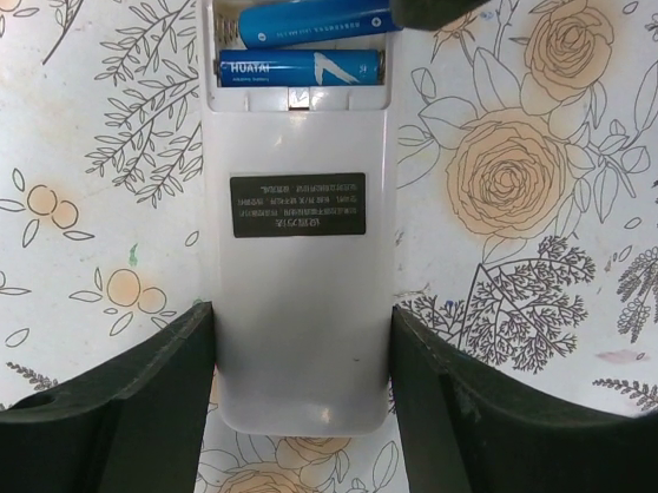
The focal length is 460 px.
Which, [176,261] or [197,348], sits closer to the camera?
[197,348]

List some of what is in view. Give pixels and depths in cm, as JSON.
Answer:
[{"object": "remote", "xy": [298, 269], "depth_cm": 13.1}]

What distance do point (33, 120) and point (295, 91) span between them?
80 millimetres

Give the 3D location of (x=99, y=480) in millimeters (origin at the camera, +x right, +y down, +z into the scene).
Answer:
(-32, 33, 62)

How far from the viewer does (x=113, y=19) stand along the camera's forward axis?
131 millimetres

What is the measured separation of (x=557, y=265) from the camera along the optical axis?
6.20 inches

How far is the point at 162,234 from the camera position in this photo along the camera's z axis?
145 mm

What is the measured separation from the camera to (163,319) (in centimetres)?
15.1

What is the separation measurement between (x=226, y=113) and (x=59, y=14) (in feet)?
0.193

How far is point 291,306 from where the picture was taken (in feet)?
0.435

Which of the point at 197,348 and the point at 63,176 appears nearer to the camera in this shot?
the point at 197,348

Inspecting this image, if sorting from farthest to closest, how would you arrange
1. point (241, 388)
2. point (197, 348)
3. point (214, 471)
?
point (214, 471), point (241, 388), point (197, 348)

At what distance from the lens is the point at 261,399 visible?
0.455 feet

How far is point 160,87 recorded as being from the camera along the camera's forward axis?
13.6cm

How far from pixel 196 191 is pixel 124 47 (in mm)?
46

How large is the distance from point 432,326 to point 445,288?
0.014 meters

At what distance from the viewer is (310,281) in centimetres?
13.1

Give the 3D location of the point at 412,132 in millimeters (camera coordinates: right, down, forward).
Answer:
(25, -35, 144)
